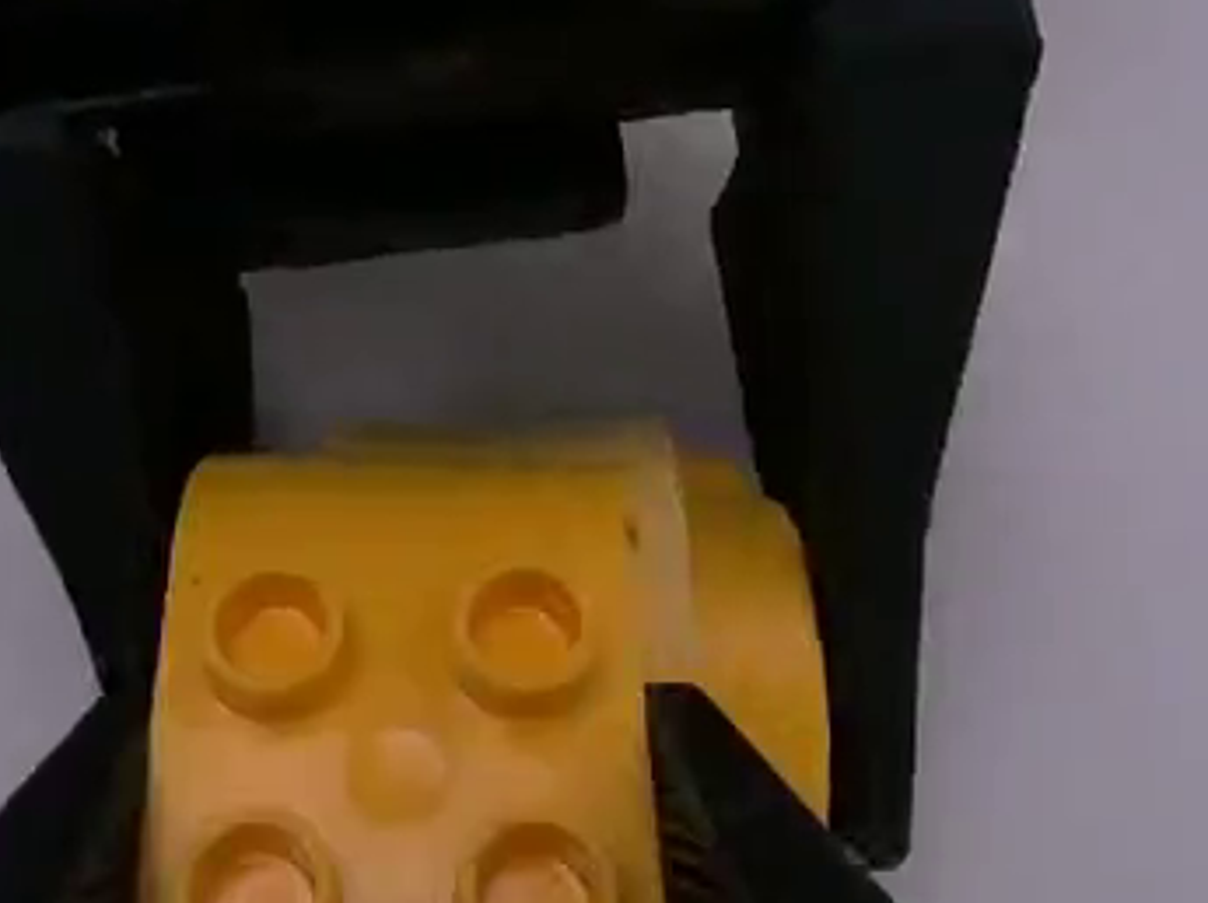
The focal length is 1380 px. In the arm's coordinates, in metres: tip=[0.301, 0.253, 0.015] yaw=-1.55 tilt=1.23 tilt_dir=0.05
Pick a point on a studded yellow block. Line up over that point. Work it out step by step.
Studded yellow block: at (400, 778)
Where the gripper would land: (413, 767)
Error right in the image ≈ 0.000 m
Error up in the image ≈ -0.005 m
Image right, in the arm's axes = (cos(yaw), sin(yaw)) = (cos(-1.55), sin(-1.55)) = (0.021, -1.000)
Image up, in the arm's axes = (-sin(yaw), cos(yaw)) = (1.000, 0.021)
Move = error right · image right + error up · image up = 0.000 · (0.021, -1.000) + (-0.005) · (1.000, 0.021) = (-0.005, 0.000) m
Goal = tip + move = (0.301, 0.253) + (-0.005, 0.000) = (0.296, 0.253) m
Length of the move = √((-0.005)² + 0.000²) = 0.005 m
Lined up before the move (within 0.02 m)? 0.005 < 0.02, so yes
